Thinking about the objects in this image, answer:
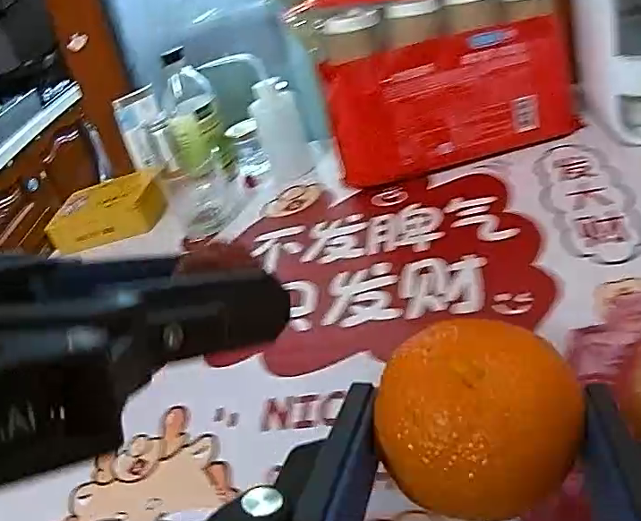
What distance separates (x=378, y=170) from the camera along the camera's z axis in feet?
1.98

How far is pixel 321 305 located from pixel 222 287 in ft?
1.20

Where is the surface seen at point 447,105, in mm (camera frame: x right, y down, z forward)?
(131, -168, 561)

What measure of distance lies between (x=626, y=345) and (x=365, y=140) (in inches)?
14.77

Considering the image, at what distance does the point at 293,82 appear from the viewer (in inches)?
30.42

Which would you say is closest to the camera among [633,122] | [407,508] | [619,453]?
[619,453]

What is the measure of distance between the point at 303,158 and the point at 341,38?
19.7 cm

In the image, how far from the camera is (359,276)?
505mm

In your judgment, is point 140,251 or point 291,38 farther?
point 291,38

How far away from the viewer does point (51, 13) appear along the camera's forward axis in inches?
28.42

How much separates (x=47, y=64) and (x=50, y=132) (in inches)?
15.03

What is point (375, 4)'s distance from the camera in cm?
53.3

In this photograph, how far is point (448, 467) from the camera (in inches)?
3.77

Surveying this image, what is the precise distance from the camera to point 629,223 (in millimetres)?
440

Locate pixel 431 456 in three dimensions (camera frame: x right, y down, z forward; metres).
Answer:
(0.020, 0.037, 0.097)

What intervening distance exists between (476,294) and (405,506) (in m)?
0.19

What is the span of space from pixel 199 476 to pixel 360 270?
23.8 cm

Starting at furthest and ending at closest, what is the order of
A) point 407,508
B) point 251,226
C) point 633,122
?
point 251,226
point 633,122
point 407,508

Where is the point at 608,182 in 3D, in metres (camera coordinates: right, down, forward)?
(0.290, -0.082, 0.498)

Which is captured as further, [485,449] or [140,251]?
[140,251]

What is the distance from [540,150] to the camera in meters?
0.58

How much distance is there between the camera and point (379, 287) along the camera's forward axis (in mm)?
483

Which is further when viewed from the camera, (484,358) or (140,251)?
(140,251)
